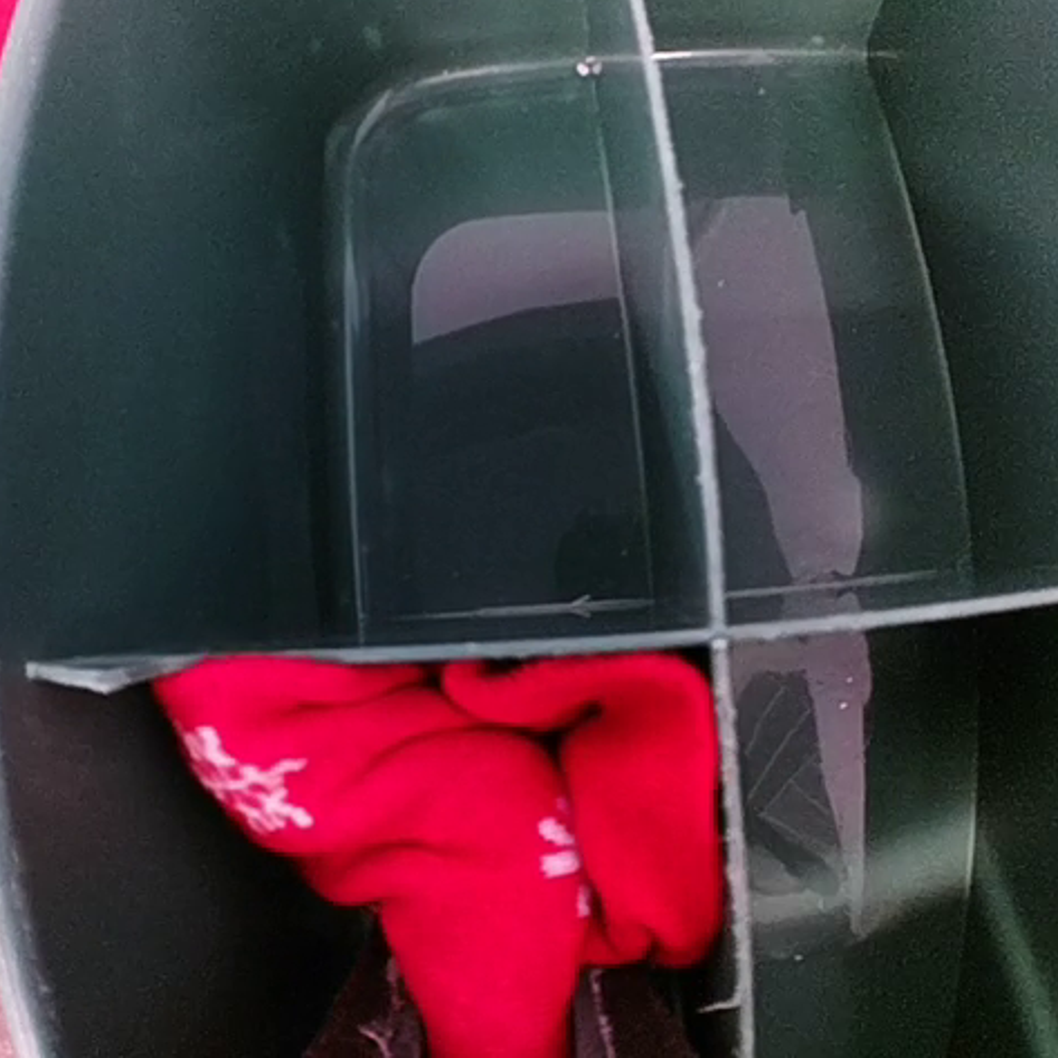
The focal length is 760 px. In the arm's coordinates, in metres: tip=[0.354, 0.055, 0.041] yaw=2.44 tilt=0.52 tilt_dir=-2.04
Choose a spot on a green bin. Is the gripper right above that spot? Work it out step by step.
Green bin: at (97, 432)
Where the gripper would land: (498, 923)
Offset right in the picture: about -0.035 m
Offset up in the picture: about 0.061 m
Picture right, in the arm's axes = (cos(yaw), sin(yaw)) = (cos(2.44), sin(2.44)) = (-0.764, 0.645)
Picture up, in the arm's axes = (-sin(yaw), cos(yaw)) = (-0.645, -0.764)
Move = offset right * picture right + offset up * picture up = -0.035 * (-0.764, 0.645) + 0.061 * (-0.645, -0.764) = (-0.013, -0.069) m
Target = tip + move = (0.354, 0.055) + (-0.013, -0.069) = (0.341, -0.014) m
Distance to move = sqrt((-0.013)^2 + (-0.069)^2) = 0.070 m
Lined up (within 0.02 m)? 0.070 >= 0.02, so no
